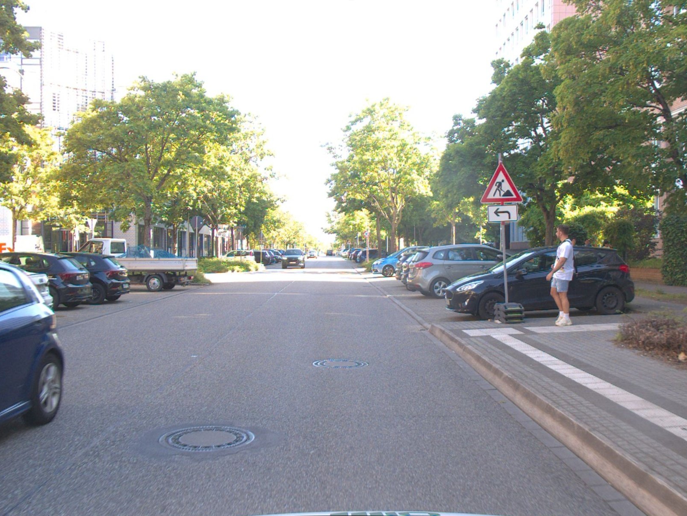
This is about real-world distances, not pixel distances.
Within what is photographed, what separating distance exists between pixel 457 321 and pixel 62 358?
331 inches

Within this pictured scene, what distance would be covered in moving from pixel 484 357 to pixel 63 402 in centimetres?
531

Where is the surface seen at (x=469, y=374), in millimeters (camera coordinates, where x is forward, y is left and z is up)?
(8848, -1610, -1420)

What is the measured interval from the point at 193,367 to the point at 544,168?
715 inches

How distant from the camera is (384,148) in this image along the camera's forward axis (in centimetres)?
5047

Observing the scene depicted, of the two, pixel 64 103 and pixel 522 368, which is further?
pixel 64 103

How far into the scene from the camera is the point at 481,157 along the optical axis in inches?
1017

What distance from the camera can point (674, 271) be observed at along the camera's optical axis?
2381 centimetres

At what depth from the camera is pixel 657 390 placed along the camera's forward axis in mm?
6649

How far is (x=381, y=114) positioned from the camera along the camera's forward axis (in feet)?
175

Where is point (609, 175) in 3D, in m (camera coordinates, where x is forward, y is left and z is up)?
(26.15, -10.05, 2.98)

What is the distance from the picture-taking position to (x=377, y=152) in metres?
47.0

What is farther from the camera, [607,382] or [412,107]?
[412,107]

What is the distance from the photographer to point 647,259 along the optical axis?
28.9 meters

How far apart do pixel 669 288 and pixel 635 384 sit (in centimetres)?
1555

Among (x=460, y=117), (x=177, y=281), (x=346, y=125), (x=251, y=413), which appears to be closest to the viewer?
(x=251, y=413)

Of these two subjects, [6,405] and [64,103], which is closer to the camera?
[6,405]

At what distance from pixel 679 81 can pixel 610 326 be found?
8076 mm

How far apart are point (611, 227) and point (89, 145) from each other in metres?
23.0

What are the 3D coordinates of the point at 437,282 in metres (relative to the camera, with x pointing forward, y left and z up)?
(21.60, -2.93, -0.73)

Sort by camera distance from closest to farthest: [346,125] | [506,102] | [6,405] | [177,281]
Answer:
[6,405], [506,102], [177,281], [346,125]

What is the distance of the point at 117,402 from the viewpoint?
22.9 ft

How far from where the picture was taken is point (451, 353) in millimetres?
10633
